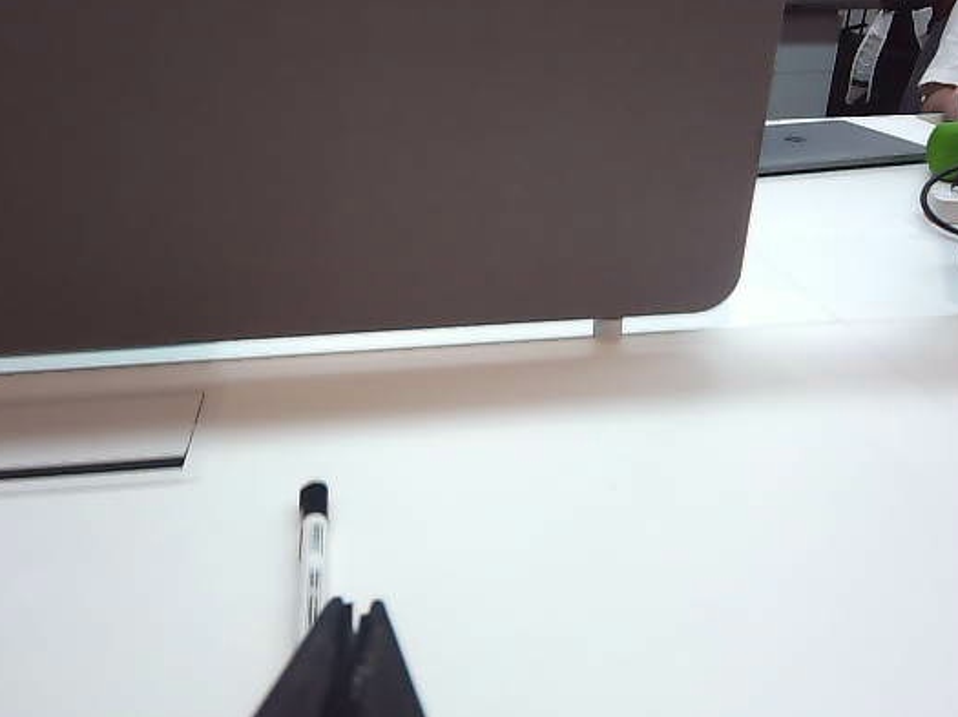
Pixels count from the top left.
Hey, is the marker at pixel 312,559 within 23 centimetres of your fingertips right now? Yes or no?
No.
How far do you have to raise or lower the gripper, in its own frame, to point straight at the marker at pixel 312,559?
26.1 centimetres down.
